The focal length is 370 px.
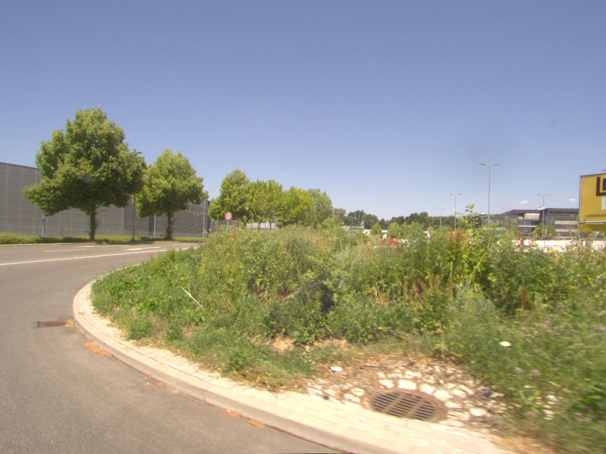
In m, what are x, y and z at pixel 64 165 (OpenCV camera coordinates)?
(-17.35, -4.33, 27.89)

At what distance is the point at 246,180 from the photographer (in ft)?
189

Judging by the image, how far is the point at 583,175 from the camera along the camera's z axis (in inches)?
378

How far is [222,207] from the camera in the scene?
55.0m

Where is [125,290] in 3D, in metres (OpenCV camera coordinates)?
(-4.21, 1.46, 9.00)

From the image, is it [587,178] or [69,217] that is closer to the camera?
[587,178]

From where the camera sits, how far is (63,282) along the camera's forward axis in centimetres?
1188

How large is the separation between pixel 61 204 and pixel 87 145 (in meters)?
4.86

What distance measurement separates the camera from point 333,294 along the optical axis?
5717 millimetres

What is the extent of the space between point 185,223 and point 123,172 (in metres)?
35.2

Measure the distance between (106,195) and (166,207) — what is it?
29.6ft

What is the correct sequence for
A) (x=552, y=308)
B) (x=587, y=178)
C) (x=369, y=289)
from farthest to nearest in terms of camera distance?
(x=587, y=178), (x=369, y=289), (x=552, y=308)

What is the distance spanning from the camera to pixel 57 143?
2826cm

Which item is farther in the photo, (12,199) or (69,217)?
(69,217)

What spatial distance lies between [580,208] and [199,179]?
37.7m

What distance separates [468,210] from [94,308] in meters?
8.47

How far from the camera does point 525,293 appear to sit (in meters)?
5.10

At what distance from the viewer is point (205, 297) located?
7.36 m

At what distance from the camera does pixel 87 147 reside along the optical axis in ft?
94.6

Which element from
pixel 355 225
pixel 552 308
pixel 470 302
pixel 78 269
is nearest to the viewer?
pixel 552 308

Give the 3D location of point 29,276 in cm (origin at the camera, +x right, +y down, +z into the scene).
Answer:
(-898, 158, 1257)

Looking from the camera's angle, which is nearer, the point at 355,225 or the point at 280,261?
the point at 280,261

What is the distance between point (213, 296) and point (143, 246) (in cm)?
2331
